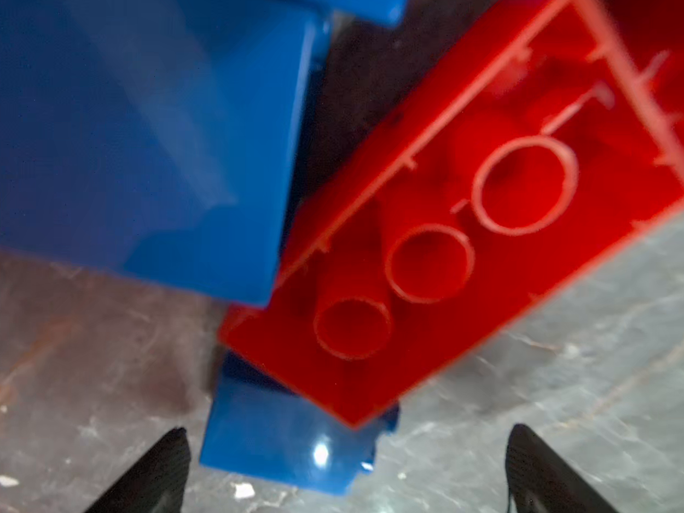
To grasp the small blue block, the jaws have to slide left.
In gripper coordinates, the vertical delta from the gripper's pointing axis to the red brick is 69 mm up.
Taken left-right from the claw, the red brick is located 18 mm right.
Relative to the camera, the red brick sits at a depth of 49 mm.
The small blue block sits 85 mm from the camera.
